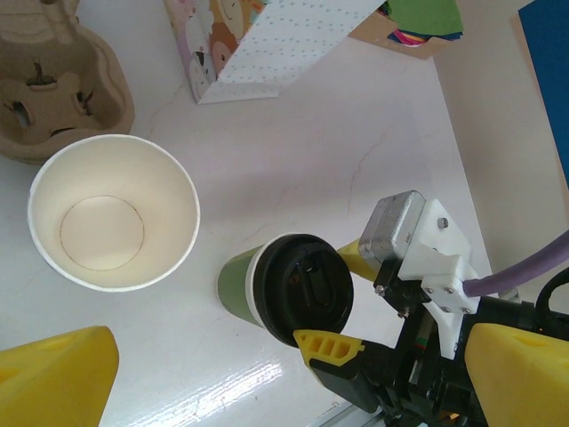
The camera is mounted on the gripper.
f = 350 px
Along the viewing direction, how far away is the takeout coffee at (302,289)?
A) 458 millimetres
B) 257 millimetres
B)
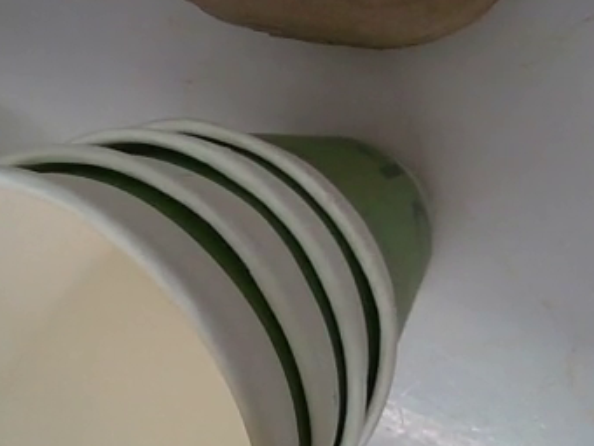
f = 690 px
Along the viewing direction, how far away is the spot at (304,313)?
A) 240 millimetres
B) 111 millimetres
B)
